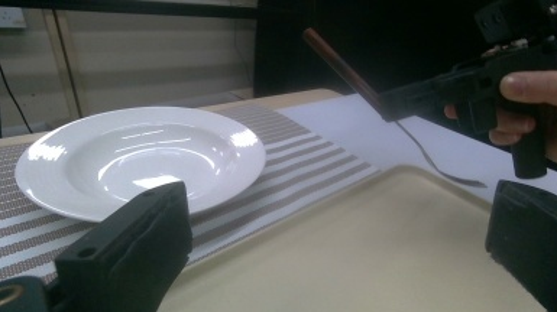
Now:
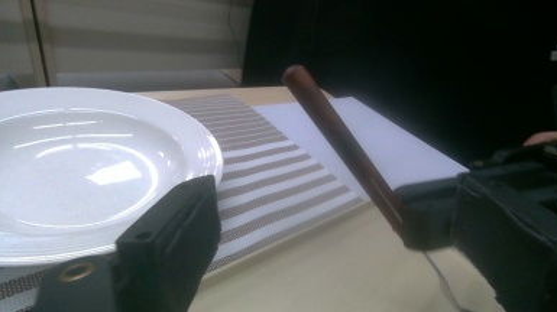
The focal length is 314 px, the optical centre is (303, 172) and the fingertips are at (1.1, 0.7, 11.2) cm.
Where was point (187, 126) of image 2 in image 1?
[231, 128]
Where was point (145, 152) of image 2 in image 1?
[201, 150]
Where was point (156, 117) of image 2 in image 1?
[207, 124]
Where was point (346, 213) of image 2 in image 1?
[369, 180]
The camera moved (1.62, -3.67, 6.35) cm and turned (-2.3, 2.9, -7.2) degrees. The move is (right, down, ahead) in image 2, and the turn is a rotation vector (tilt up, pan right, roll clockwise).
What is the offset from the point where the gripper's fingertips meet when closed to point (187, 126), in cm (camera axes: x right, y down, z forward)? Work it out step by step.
Same point in image 1: (231, 128)
Lens distortion: small
Without the rotation = (231, 128) rotated by (2.3, -2.9, 7.2) degrees = (221, 105)
Parallax in x = 221 - 187 = 34 px
Pixels from centre = 221 - 303 = -82 px
Depth = (focal length × move right - pixels from centre × move ahead) / parallax = (314 × 1.62 - (-82) × 6.35) / 34 = (508.68 - (-520.7)) / 34 = 1029.38 / 34 = 30.3 cm
Right of the camera = (x - centre x) × depth / focal length = (187 - 303) × 30.3 / 314 = -11.2 cm
Down from the camera = (y - centre y) × depth / focal length = (126 - 172) × 30.3 / 314 = -4.4 cm
From the fingertips = (right, down, depth) - fingertips = (-11.2, -4.4, 30.3) - (1.1, 0.7, 11.2) = (-12.3, -5.1, 19.1) cm
Between the fingers? no
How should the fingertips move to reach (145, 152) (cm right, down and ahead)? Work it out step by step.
Same point in image 1: (201, 150)
Lens distortion: small
Without the rotation = (201, 150) rotated by (2.3, -2.9, 7.2) degrees = (187, 123)
Parallax in x = 187 - 145 = 42 px
Pixels from centre = 187 - 303 = -116 px
Depth = (focal length × move right - pixels from centre × move ahead) / parallax = (314 × 1.62 - (-116) × 6.35) / 42 = (508.68 - (-736.6)) / 42 = 1245.28 / 42 = 29.6 cm
Right of the camera = (x - centre x) × depth / focal length = (145 - 303) × 29.6 / 314 = -14.9 cm
Down from the camera = (y - centre y) × depth / focal length = (152 - 172) × 29.6 / 314 = -1.9 cm
From the fingertips = (right, down, depth) - fingertips = (-14.9, -1.9, 29.6) - (1.1, 0.7, 11.2) = (-16.0, -2.6, 18.4) cm
Between the fingers? no
